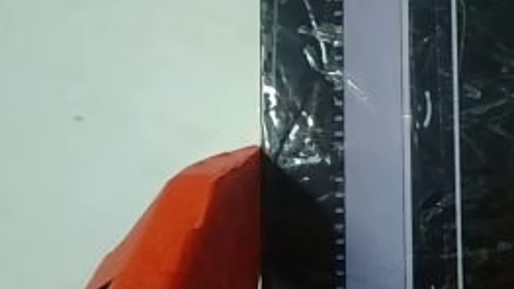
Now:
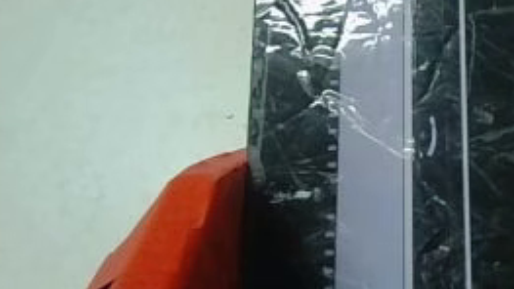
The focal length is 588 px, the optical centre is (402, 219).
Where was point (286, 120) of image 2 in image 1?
moved
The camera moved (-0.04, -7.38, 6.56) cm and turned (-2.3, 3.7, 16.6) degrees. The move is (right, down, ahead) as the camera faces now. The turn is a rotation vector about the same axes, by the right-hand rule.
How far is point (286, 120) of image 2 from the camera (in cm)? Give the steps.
Same point in image 1: it moved, so can't triangulate
Estimated depth ≈ 11.7 cm
